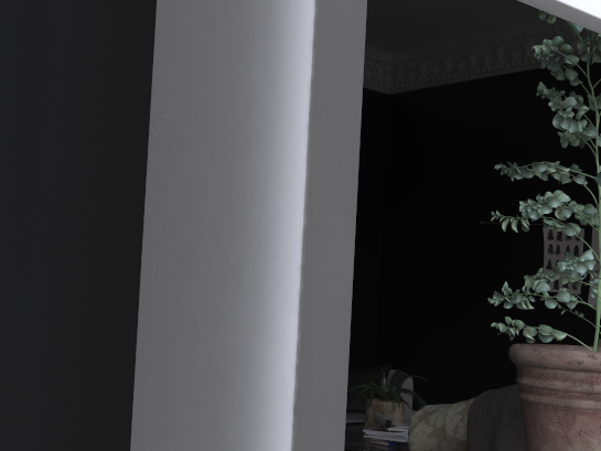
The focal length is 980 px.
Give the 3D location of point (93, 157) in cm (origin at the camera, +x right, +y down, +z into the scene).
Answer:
(-22, -7, 105)

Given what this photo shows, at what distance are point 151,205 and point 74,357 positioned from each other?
0.60ft

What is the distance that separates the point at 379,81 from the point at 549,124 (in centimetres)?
206

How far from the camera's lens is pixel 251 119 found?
3.13 ft

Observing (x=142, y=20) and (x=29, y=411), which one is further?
(x=142, y=20)

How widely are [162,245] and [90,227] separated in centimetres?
8

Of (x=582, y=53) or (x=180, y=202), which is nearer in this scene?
(x=180, y=202)

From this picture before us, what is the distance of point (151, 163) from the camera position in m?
1.09

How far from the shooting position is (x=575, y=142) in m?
2.21

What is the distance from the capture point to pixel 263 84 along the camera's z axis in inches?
37.2

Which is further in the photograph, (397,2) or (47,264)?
(397,2)

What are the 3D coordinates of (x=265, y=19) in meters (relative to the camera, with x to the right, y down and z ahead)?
(-0.03, -0.20, 0.95)

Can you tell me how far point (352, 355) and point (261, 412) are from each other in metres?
8.92

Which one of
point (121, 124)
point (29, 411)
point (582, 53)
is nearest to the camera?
point (29, 411)

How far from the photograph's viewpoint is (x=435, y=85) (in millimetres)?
9641

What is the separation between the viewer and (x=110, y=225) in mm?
1062

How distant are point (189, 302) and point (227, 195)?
12 centimetres

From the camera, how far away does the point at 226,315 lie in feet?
3.14

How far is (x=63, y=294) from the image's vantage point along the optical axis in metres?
1.02

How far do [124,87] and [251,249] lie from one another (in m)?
0.27

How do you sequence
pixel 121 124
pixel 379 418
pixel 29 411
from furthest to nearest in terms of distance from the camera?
pixel 379 418
pixel 121 124
pixel 29 411

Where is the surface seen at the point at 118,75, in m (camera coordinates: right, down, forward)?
(-0.20, -0.16, 1.07)

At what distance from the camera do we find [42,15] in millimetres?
1019
